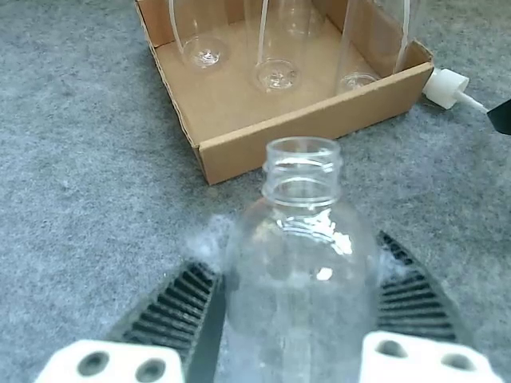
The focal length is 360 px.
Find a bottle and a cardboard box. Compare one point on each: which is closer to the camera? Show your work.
Bottle: pixel (300, 279), depth ~ 10.0 cm
Cardboard box: pixel (229, 120), depth ~ 25.3 cm
Depths: 10.0 < 25.3
Answer: bottle
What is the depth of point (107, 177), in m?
0.235
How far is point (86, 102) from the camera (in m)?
0.270
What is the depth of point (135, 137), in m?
0.251
